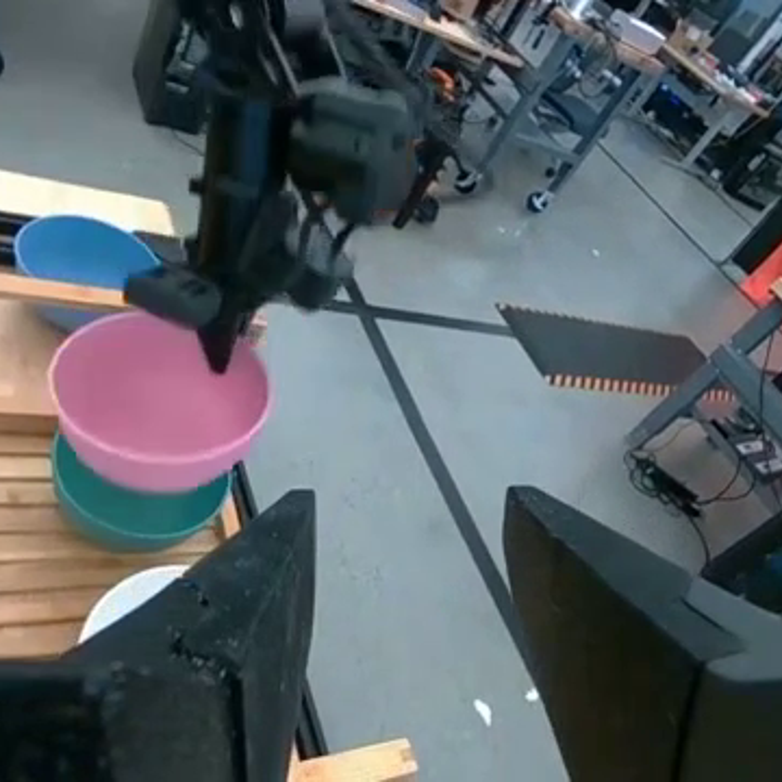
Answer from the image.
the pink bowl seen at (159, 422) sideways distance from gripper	left: 14.6 cm
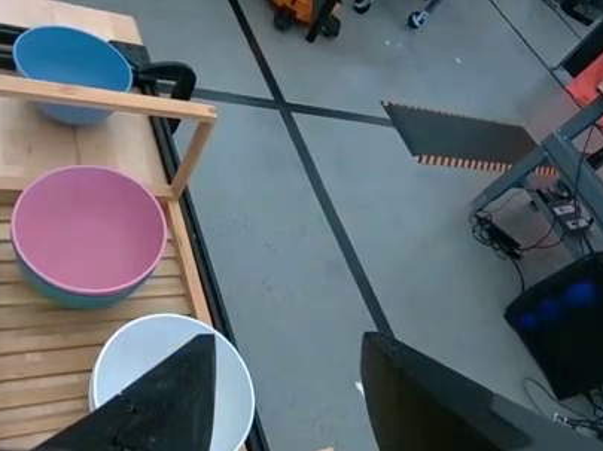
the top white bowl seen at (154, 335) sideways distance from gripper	left: 9.3 cm
